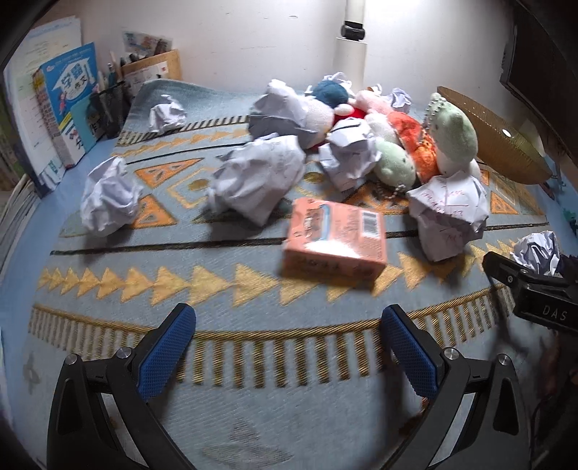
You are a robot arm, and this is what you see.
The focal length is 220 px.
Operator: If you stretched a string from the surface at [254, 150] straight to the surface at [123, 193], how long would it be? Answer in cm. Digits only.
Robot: 10
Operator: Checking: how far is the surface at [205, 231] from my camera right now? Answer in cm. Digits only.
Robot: 14
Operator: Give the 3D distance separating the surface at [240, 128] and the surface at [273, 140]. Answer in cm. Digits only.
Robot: 14
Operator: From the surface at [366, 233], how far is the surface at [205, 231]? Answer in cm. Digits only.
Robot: 10
